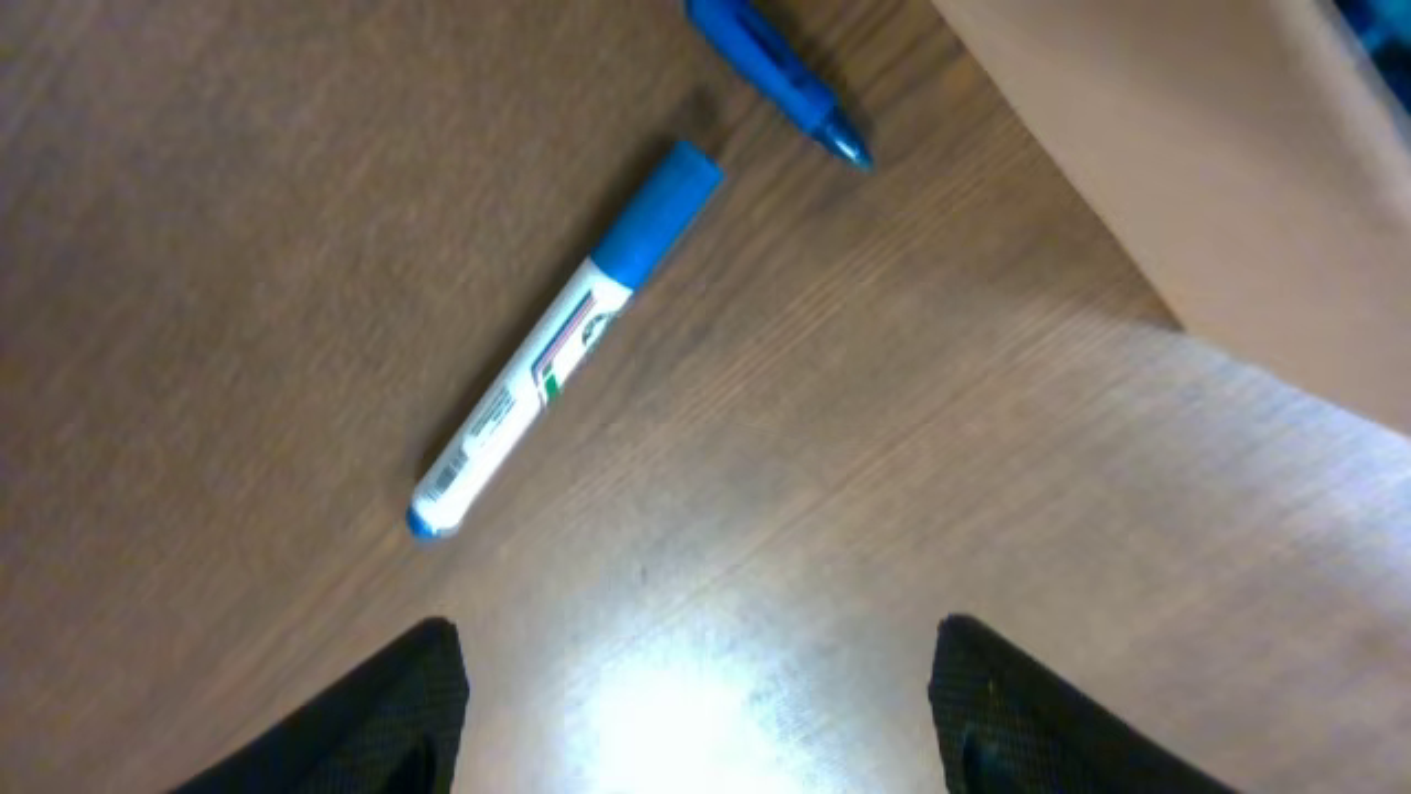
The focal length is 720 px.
<question>What's the grasp width for the blue-and-white marker? Use m. Number only.</question>
<answer>0.015</answer>
